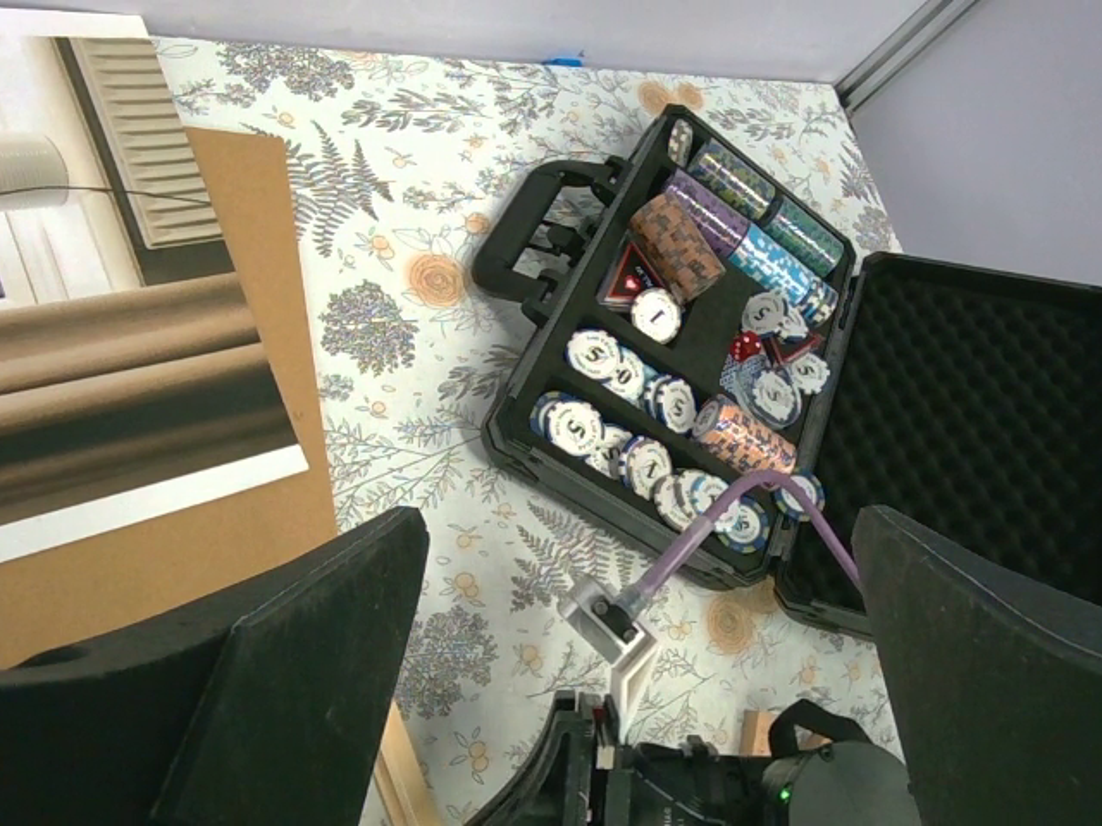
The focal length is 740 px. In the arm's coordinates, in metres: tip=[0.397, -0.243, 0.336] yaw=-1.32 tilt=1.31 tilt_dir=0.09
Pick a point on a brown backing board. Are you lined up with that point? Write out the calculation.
Brown backing board: at (35, 603)
Going straight down, the gripper lands at: (354, 645)
Error right in the picture ≈ -0.144 m
Error up in the picture ≈ 0.012 m
Picture right, in the arm's axes = (cos(yaw), sin(yaw)) = (cos(-1.32), sin(-1.32)) = (0.248, -0.969)
Picture up, in the arm's axes = (-sin(yaw), cos(yaw)) = (0.969, 0.248)
Move = error right × picture right + error up × picture up = -0.144 × (0.248, -0.969) + 0.012 × (0.969, 0.248) = (-0.024, 0.143) m
Goal = tip + move = (0.397, -0.243) + (-0.024, 0.143) = (0.373, -0.100) m
Length of the move = √((-0.024)² + 0.143²) = 0.145 m
Lined up (within 0.02 m)? 0.145 ≥ 0.02, so no
